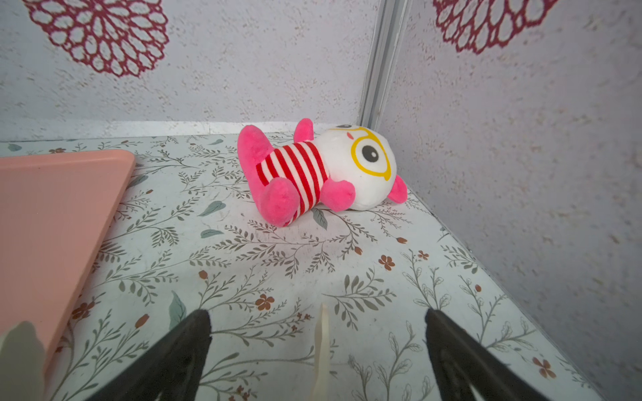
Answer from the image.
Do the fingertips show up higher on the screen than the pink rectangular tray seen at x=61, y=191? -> No
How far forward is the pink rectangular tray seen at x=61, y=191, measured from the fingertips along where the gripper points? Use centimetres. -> 17.6 cm
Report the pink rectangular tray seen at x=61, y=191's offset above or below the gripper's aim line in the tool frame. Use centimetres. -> 2.6 cm down
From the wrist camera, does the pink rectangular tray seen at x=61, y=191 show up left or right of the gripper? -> Left
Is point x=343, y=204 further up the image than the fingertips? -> Yes
